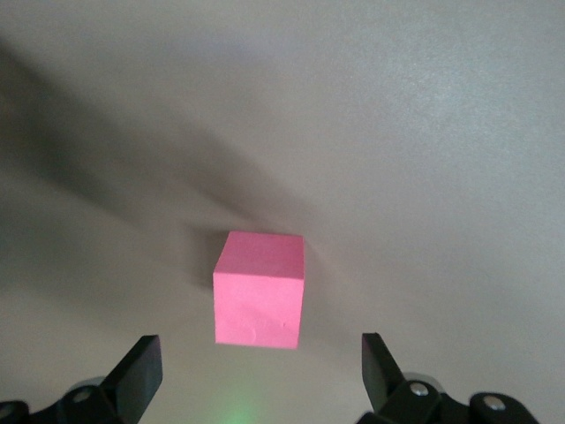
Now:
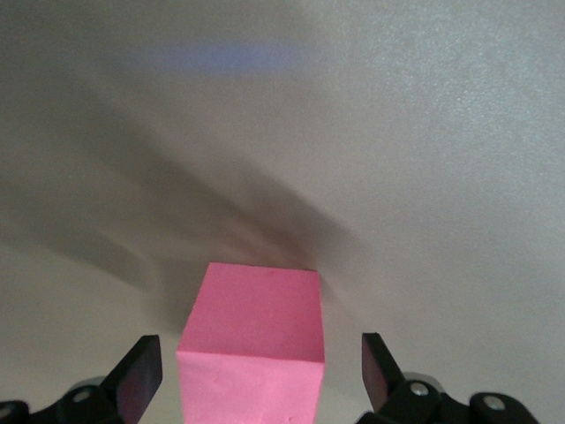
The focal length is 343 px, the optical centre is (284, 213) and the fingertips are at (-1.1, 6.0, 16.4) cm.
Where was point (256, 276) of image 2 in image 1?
[262, 238]
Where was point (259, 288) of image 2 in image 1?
[263, 244]
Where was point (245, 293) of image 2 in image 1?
[255, 247]
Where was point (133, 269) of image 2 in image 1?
[175, 237]
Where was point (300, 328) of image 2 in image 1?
[290, 263]
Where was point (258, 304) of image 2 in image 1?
[264, 252]
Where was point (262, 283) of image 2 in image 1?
[266, 242]
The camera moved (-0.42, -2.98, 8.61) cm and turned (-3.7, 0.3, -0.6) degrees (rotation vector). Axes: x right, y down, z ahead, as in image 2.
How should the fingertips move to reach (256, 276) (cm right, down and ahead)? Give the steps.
In image 1: (262, 238)
Lens distortion: small
Without the rotation = (262, 238) rotated by (3.7, -0.3, 0.6) degrees = (260, 216)
Shift in y = 216 - 276 = -60 px
Pixels from centre = 216 - 213 = 3 px
Depth = (focal length × move down - pixels from centre × move ahead) / shift = (343 × (-2.98) - 3 × 8.61) / (-60) = (-1022.14 - 25.83) / (-60) = -1047.97 / (-60) = 17.5 cm
Right of the camera = (x - centre x) × depth / focal length = (256 - 284) × 17.5 / 343 = -1.4 cm
Down from the camera = (y - centre y) × depth / focal length = (276 - 213) × 17.5 / 343 = 3.2 cm
Offset = (right, down, depth) - fingertips = (-1.4, 3.2, 17.5) - (-1.1, 6.0, 16.4) = (-0.3, -2.8, 1.1) cm
Between the fingers? no
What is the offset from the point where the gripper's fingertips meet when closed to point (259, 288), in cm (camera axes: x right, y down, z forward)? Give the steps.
In image 1: (263, 244)
Lens distortion: small
Without the rotation = (263, 244) rotated by (3.7, -0.3, 0.6) degrees = (261, 222)
Shift in y = 222 - 288 = -66 px
Pixels from centre = 222 - 213 = 9 px
Depth = (focal length × move down - pixels from centre × move ahead) / shift = (343 × (-2.98) - 9 × 8.61) / (-66) = (-1022.14 - 77.49) / (-66) = -1099.63 / (-66) = 16.7 cm
Right of the camera = (x - centre x) × depth / focal length = (259 - 284) × 16.7 / 343 = -1.2 cm
Down from the camera = (y - centre y) × depth / focal length = (288 - 213) × 16.7 / 343 = 3.7 cm
Offset = (right, down, depth) - fingertips = (-1.2, 3.7, 16.7) - (-1.1, 6.0, 16.4) = (-0.1, -2.3, 0.3) cm
Between the fingers? no
